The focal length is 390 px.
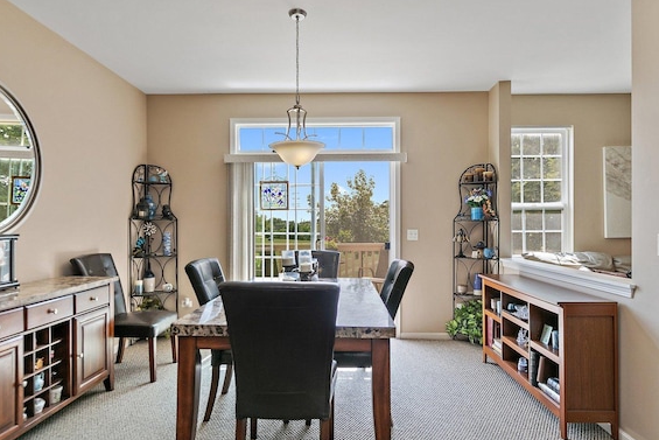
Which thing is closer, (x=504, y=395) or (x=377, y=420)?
(x=377, y=420)

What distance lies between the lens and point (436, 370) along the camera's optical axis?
3.36 metres

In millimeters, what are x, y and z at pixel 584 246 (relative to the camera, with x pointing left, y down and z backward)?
(-2840, 300, -4427)

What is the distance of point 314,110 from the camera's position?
173 inches

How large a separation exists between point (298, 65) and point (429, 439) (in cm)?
303

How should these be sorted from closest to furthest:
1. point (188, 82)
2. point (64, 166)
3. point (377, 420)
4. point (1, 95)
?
point (377, 420) → point (1, 95) → point (64, 166) → point (188, 82)

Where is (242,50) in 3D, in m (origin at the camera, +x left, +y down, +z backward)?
(0.74, -1.42, -3.32)

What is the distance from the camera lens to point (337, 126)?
4.45 meters

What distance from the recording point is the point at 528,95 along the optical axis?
4510 mm

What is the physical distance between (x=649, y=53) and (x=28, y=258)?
13.2 feet

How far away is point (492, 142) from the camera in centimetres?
424

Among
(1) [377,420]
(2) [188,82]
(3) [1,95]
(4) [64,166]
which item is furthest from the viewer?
(2) [188,82]

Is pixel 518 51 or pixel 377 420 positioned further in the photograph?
pixel 518 51

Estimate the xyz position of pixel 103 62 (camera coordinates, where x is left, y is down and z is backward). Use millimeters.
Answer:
(2051, -1425, -3562)

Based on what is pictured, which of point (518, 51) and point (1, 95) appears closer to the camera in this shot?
point (1, 95)

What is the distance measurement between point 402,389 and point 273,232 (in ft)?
7.32

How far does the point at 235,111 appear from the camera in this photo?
14.4ft

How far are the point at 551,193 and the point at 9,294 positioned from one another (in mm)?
4966

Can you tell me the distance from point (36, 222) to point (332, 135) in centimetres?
287

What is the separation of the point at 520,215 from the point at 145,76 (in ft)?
14.0

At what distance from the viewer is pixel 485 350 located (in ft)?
11.7

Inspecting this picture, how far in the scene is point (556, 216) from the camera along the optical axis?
14.8 ft

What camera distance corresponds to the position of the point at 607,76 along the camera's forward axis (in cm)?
398
